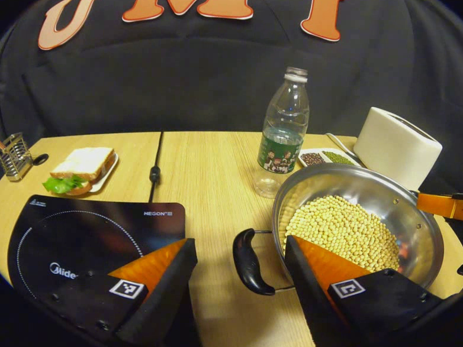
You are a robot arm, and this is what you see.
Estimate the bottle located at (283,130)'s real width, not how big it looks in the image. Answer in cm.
5.9 centimetres
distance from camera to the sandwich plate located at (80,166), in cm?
25.6 centimetres
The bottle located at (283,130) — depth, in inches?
9.7 inches
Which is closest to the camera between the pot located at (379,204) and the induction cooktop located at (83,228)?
the induction cooktop
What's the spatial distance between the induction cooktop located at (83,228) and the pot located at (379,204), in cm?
45.2 centimetres
